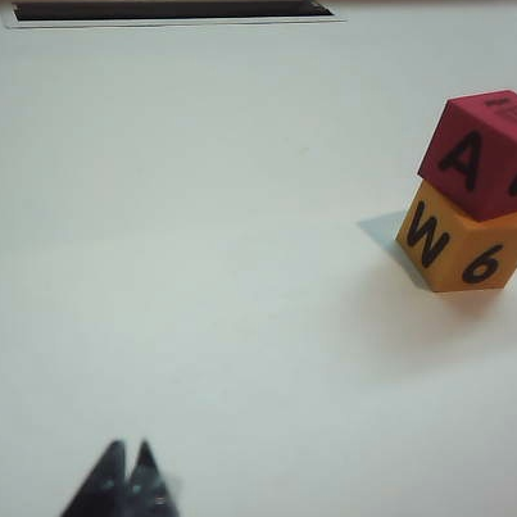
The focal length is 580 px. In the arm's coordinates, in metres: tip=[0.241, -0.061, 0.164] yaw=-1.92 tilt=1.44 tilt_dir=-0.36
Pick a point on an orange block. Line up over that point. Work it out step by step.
Orange block: at (459, 252)
Spot straight below the gripper: below the picture
Offset right in the picture ≈ 0.169 m
Offset up in the picture ≈ 0.205 m
Picture right, in the arm's axes = (cos(yaw), sin(yaw)) = (cos(-1.92), sin(-1.92)) = (-0.342, -0.940)
Picture up, in the arm's axes = (-sin(yaw), cos(yaw)) = (0.940, -0.342)
Move = offset right × picture right + offset up × picture up = 0.169 × (-0.342, -0.940) + 0.205 × (0.940, -0.342) = (0.135, -0.229) m
Target = tip + move = (0.241, -0.061) + (0.135, -0.229) = (0.376, -0.290) m
Length of the move = √(0.135² + (-0.229)²) = 0.266 m
Lined up before the move (within 0.02 m)? 0.266 ≥ 0.02, so no
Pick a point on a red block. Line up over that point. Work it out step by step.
Red block: at (499, 149)
Spot straight below the gripper: below the picture
Offset right in the picture ≈ 0.172 m
Offset up in the picture ≈ 0.216 m
Picture right, in the arm's axes = (cos(yaw), sin(yaw)) = (cos(-1.92), sin(-1.92)) = (-0.342, -0.940)
Picture up, in the arm's axes = (-sin(yaw), cos(yaw)) = (0.940, -0.342)
Move = offset right × picture right + offset up × picture up = 0.172 × (-0.342, -0.940) + 0.216 × (0.940, -0.342) = (0.144, -0.236) m
Target = tip + move = (0.241, -0.061) + (0.144, -0.236) = (0.385, -0.297) m
Length of the move = √(0.144² + (-0.236)²) = 0.276 m
Lined up before the move (within 0.02 m)? 0.276 ≥ 0.02, so no
